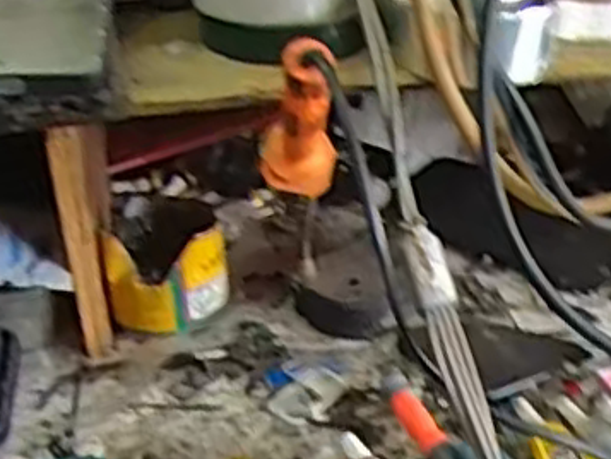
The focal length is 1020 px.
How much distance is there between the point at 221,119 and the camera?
70.1 cm

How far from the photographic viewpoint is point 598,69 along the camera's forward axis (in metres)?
0.53

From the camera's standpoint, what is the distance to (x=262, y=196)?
70.1 centimetres

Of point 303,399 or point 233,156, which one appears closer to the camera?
point 303,399

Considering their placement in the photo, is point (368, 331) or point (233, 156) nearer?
point (368, 331)

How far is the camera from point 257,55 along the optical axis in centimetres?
53.6

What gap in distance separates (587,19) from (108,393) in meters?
0.32

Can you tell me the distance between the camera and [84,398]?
0.54 metres

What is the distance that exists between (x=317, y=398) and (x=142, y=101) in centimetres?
17.0

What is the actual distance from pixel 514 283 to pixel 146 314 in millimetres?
219

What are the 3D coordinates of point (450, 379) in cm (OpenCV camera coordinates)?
(5.5, 5.6, 37.6)

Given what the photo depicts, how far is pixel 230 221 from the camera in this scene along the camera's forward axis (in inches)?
26.86

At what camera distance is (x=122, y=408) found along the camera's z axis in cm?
52.6

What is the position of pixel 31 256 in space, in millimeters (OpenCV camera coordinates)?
(-139, 14, 545)

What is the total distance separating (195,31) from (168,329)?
16.4 cm

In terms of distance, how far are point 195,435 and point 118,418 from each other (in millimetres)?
41

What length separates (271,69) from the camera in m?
0.53

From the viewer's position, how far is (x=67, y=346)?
1.896ft

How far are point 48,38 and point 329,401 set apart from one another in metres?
0.22

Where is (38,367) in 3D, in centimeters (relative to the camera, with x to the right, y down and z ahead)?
(-14.0, 7.3, 56.0)
